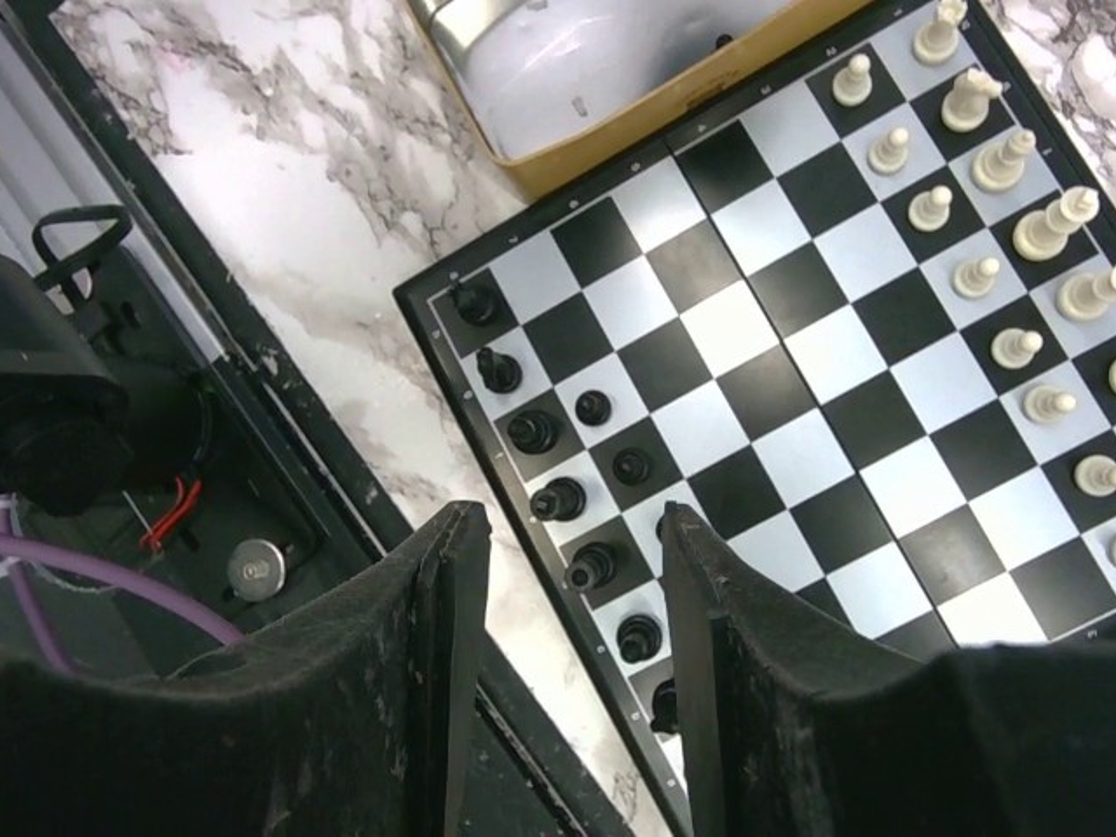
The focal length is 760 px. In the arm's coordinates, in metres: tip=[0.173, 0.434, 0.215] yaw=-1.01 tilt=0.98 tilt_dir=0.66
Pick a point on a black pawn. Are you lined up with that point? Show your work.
Black pawn: at (499, 370)
Spot straight below the gripper: (649, 508)
Error right in the image ≈ -0.062 m
Error up in the image ≈ 0.059 m
Image right, in the arm's axes = (cos(yaw), sin(yaw)) = (cos(-1.01), sin(-1.01)) = (0.532, -0.847)
Image up, in the arm's axes = (-sin(yaw), cos(yaw)) = (0.847, 0.532)
Move = error right × image right + error up × image up = -0.062 × (0.532, -0.847) + 0.059 × (0.847, 0.532) = (0.017, 0.084) m
New position = tip + move = (0.173, 0.434) + (0.017, 0.084) = (0.190, 0.518) m
Distance to move = √(0.017² + 0.084²) = 0.086 m
Lined up (within 0.02 m)? 0.086 ≥ 0.02, so no
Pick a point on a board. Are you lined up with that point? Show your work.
Board: at (715, 288)
Spot straight below the gripper: (649, 508)
Error right in the image ≈ 0.031 m
Error up in the image ≈ 0.094 m
Image right, in the arm's axes = (cos(yaw), sin(yaw)) = (cos(-1.01), sin(-1.01)) = (0.532, -0.847)
Image up, in the arm's axes = (-sin(yaw), cos(yaw)) = (0.847, 0.532)
Move = error right × image right + error up × image up = 0.031 × (0.532, -0.847) + 0.094 × (0.847, 0.532) = (0.096, 0.024) m
New position = tip + move = (0.173, 0.434) + (0.096, 0.024) = (0.269, 0.458) m
Distance to move = √(0.096² + 0.024²) = 0.099 m
Lined up (within 0.02 m)? 0.099 ≥ 0.02, so no
